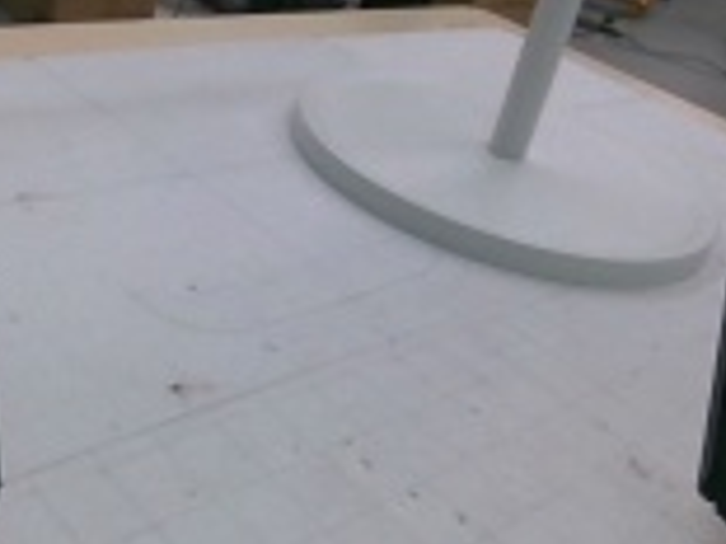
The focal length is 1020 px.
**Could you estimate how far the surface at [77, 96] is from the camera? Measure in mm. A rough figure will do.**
469 millimetres

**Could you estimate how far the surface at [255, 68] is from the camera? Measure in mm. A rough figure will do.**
561 millimetres

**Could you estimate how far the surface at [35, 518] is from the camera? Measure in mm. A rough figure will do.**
241 millimetres

